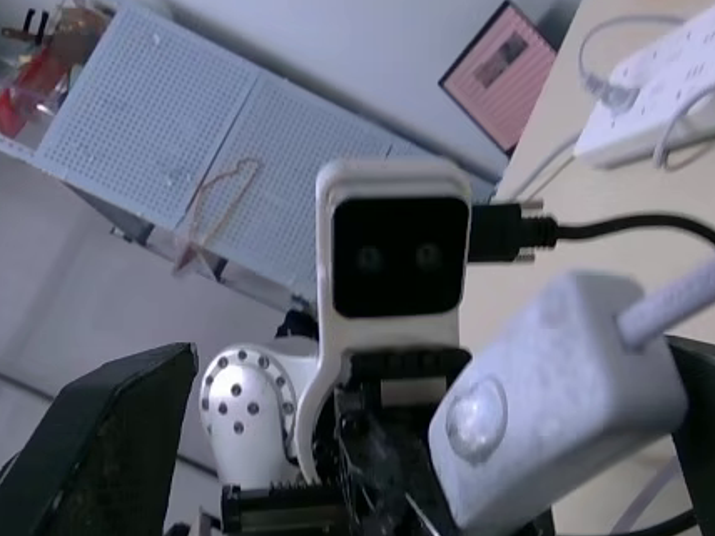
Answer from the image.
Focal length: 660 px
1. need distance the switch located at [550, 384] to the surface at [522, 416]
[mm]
7
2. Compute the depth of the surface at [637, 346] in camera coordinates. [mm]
79
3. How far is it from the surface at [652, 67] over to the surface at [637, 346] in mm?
495
